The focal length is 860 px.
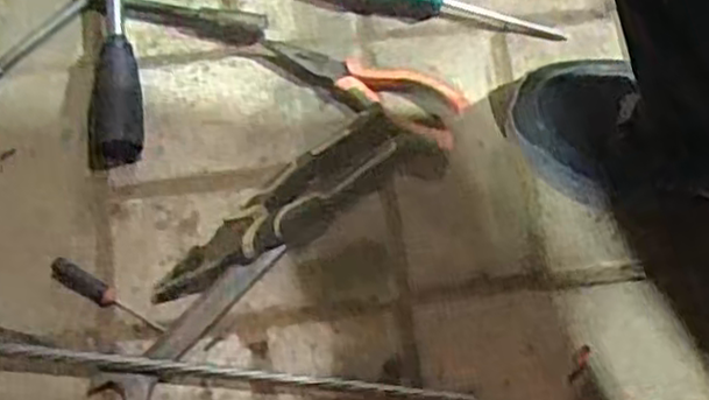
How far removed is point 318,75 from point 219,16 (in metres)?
0.086

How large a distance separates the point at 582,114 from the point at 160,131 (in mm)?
292

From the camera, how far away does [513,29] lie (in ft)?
2.101

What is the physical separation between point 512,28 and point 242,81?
0.204 meters

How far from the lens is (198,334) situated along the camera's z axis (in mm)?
579

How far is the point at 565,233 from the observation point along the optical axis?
603mm

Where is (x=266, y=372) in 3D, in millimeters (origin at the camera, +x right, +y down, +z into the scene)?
(-57, 111, 561)

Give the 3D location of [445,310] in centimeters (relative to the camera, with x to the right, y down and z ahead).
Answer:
(6.2, 7.5, 59.1)

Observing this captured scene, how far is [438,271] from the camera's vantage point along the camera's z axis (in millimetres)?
596

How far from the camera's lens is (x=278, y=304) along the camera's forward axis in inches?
22.98

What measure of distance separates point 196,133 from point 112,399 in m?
0.188

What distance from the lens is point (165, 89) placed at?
0.621 meters

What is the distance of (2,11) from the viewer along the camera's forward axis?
62.1 cm

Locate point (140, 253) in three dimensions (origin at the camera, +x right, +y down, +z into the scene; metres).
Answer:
(-0.146, 0.036, 0.593)

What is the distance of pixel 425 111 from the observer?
24.23 inches

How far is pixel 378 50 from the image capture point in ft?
2.073

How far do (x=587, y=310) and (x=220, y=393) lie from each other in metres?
0.253

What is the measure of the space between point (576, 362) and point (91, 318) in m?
0.324
